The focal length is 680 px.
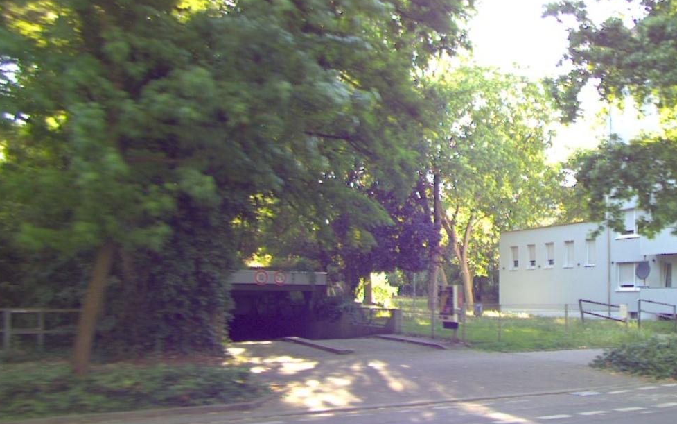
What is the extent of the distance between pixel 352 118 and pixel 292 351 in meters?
8.15

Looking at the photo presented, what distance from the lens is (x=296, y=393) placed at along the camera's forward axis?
1088 centimetres

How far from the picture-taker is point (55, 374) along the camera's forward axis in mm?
9993

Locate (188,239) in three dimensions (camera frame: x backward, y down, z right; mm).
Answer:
(-15621, 610, -3208)

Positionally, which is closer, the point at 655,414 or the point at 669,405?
the point at 655,414

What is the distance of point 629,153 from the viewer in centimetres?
1441

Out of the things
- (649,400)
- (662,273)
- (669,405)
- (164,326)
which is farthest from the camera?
(662,273)

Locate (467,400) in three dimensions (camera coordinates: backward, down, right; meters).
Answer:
(-10.08, 2.75, 1.95)

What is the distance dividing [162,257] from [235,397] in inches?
224

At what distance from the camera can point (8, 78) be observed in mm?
9613

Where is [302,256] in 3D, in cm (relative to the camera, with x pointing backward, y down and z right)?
(-3041, 189, -149)

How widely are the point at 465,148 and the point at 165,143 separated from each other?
2699 cm

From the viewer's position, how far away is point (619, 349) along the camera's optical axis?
13536 millimetres

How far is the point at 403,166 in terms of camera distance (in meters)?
19.6

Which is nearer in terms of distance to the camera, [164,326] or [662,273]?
[164,326]

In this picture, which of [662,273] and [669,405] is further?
[662,273]

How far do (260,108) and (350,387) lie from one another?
4.65 m

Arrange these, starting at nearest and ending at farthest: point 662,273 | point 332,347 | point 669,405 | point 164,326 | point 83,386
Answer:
point 669,405
point 83,386
point 164,326
point 332,347
point 662,273

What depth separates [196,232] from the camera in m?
15.7

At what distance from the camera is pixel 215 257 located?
15822mm

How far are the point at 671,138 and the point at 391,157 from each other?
819 centimetres

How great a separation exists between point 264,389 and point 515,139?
39.0 m

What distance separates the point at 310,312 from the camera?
3065cm
